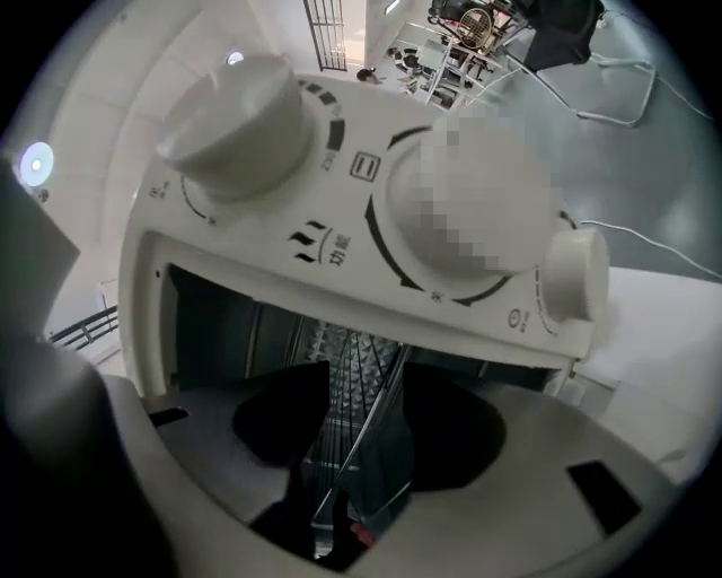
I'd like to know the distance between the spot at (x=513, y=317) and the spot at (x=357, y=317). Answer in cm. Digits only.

5.1

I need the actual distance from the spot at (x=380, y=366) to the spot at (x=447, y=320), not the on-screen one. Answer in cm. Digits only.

30.7

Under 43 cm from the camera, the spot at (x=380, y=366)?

Yes

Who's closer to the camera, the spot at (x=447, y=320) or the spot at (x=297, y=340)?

spot at (x=447, y=320)

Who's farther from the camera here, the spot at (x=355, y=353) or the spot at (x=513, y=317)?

spot at (x=355, y=353)

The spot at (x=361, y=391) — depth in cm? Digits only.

31.1

